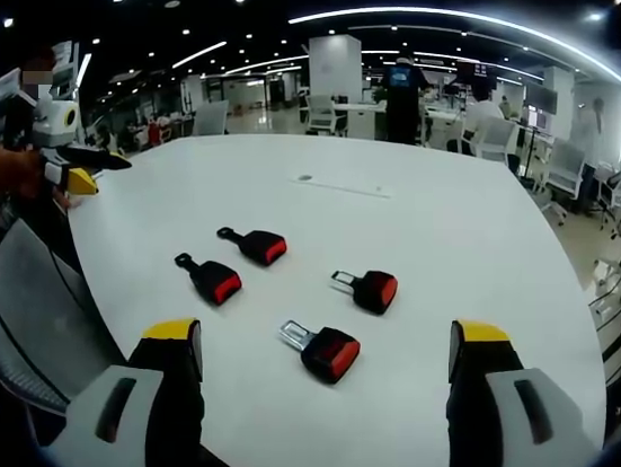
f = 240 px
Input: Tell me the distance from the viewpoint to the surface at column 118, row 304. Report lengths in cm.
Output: 29.2 cm.
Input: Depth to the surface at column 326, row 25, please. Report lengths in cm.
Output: 380.4 cm.
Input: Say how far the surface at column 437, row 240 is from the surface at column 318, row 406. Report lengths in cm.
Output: 36.3 cm.
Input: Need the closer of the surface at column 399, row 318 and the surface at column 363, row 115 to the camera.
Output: The surface at column 399, row 318.
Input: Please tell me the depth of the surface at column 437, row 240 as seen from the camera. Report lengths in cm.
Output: 41.6 cm.
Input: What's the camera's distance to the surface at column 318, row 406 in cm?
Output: 19.2 cm.
